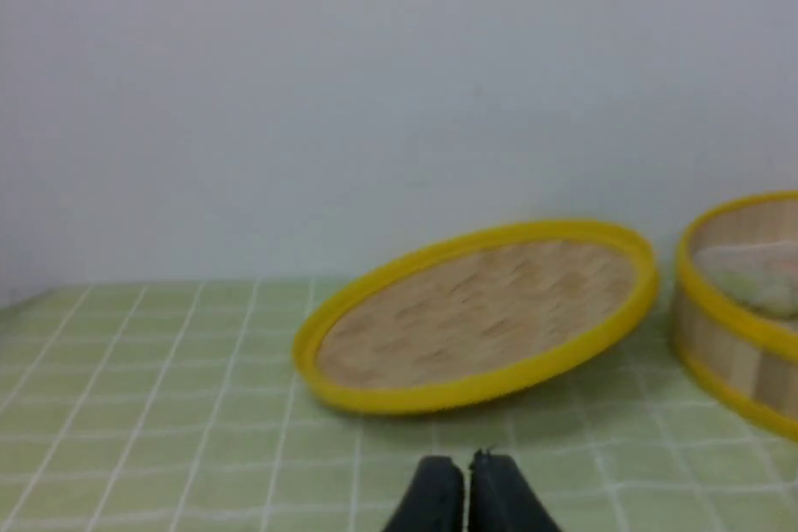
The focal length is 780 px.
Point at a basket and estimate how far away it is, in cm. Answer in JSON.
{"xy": [490, 311], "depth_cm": 56.9}
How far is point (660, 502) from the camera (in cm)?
42.2
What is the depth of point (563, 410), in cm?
49.6
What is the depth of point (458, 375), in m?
0.489
